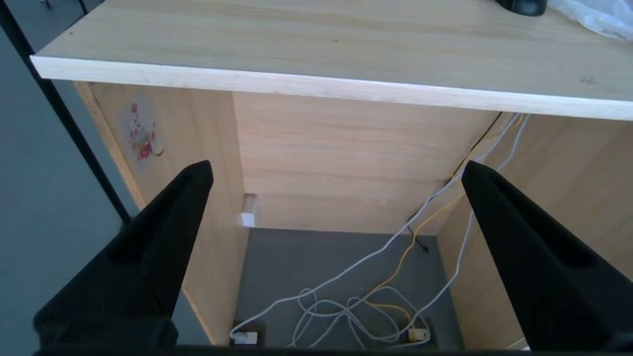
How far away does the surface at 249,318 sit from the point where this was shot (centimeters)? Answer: 100.5
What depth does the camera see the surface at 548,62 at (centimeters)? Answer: 29.6
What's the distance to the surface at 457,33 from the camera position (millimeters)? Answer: 330
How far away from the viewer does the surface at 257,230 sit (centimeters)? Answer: 123.7
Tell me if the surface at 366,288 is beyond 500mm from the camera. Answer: Yes.
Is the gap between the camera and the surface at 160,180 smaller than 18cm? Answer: No.
